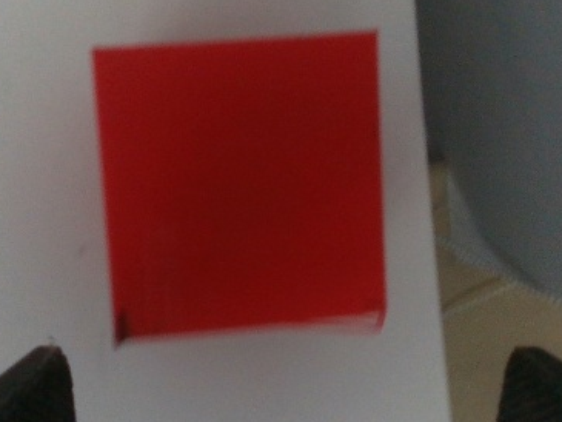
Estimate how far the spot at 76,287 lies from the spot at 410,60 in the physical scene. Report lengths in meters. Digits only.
0.099

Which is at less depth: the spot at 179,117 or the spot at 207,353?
spot at 179,117

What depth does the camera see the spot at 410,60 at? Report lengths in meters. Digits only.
0.176

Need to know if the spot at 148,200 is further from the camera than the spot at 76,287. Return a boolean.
False

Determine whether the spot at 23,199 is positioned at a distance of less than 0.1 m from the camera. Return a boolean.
False

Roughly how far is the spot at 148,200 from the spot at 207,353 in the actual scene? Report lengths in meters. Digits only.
0.066

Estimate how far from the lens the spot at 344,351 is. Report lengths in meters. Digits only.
0.176

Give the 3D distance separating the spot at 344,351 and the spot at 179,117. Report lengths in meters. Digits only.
0.085

